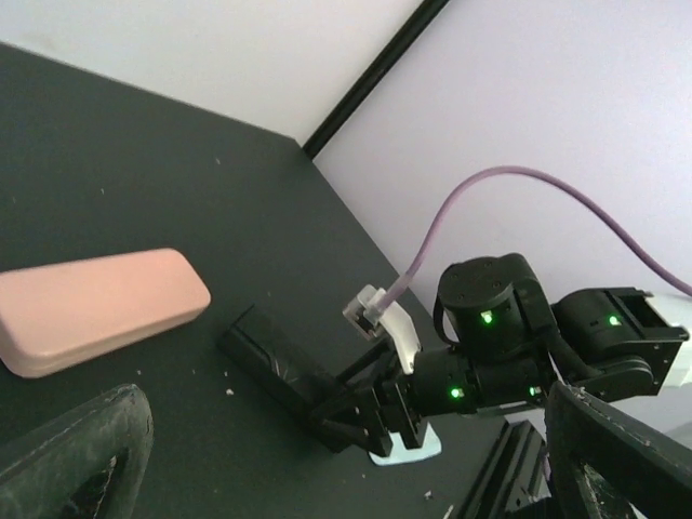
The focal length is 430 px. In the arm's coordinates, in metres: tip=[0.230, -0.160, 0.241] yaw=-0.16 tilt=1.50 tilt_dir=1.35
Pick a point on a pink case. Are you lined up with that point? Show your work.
Pink case: at (70, 313)
Where the gripper would land if it went straight down: below the picture
Gap right in the picture ≈ -0.082 m
Gap up in the picture ≈ 0.158 m
Picture right, in the arm's axes = (cos(yaw), sin(yaw)) = (cos(-0.16), sin(-0.16)) = (0.987, -0.159)
Picture up, in the arm's axes = (-sin(yaw), cos(yaw)) = (0.159, 0.987)
Move = gap right × picture right + gap up × picture up = -0.082 × (0.987, -0.159) + 0.158 × (0.159, 0.987) = (-0.056, 0.169) m
Goal = tip + move = (0.230, -0.160) + (-0.056, 0.169) = (0.174, 0.009) m
Distance to move = √((-0.056)² + 0.169²) = 0.178 m
Lined up (within 0.02 m)? 0.178 ≥ 0.02, so no
